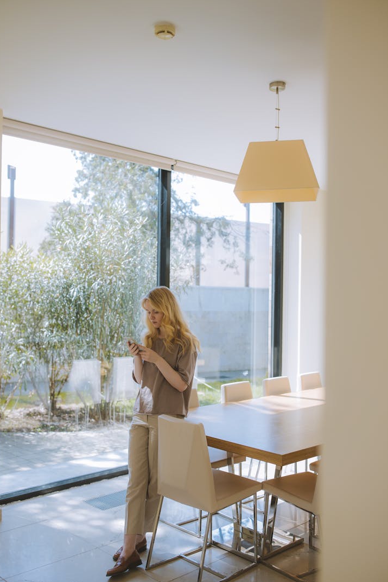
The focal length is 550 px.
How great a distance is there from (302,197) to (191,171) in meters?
2.18

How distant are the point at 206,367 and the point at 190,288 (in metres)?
0.88

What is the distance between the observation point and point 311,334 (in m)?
6.59

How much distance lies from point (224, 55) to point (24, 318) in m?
2.44

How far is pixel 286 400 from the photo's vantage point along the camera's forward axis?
422 cm

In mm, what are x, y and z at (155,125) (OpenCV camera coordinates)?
(-293, -1260, 4160)

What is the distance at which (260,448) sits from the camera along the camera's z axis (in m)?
2.76

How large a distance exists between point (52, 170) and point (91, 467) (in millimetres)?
2501

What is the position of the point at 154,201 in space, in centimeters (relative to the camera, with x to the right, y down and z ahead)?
(-38, -85, 519)

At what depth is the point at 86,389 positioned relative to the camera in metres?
4.61

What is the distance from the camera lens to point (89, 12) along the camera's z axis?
255 centimetres

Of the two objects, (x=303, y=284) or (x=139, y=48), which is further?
(x=303, y=284)

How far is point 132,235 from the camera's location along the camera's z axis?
4989 mm

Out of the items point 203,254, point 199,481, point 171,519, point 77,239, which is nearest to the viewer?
point 199,481

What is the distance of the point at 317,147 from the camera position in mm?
4922

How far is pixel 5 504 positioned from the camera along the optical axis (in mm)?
3969

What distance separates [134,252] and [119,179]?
663 millimetres

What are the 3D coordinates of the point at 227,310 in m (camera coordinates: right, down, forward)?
(0.37, 0.22, 6.06)

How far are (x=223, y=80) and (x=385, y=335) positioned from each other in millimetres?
2853

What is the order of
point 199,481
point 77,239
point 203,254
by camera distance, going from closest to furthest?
1. point 199,481
2. point 77,239
3. point 203,254

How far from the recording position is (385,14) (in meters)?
0.84

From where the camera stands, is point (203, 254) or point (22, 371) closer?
point (22, 371)

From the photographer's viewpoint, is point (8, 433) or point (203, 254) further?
point (203, 254)
